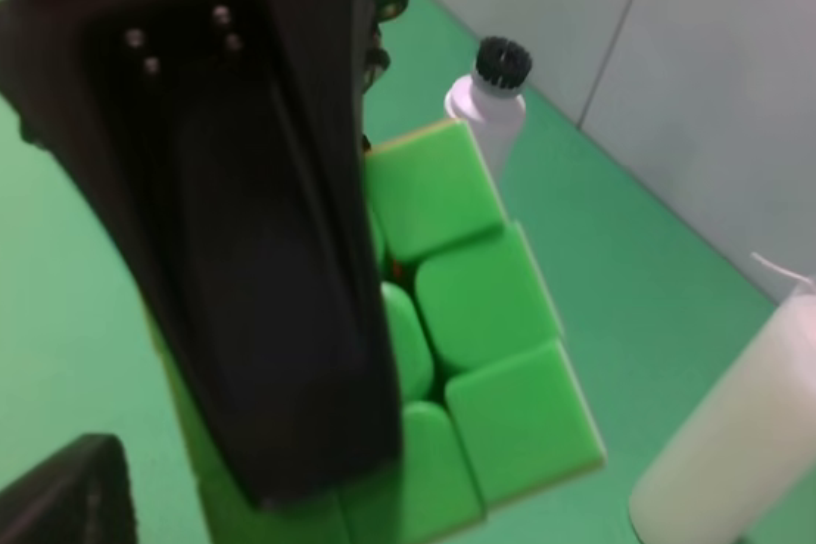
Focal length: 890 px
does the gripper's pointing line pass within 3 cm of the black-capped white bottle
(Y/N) N
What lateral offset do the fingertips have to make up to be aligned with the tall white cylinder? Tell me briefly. Close to 12.1 cm to the right.
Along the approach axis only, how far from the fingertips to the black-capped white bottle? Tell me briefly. Roughly 31.7 cm ahead of the tips.
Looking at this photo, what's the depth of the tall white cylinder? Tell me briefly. 33.9 cm from the camera.
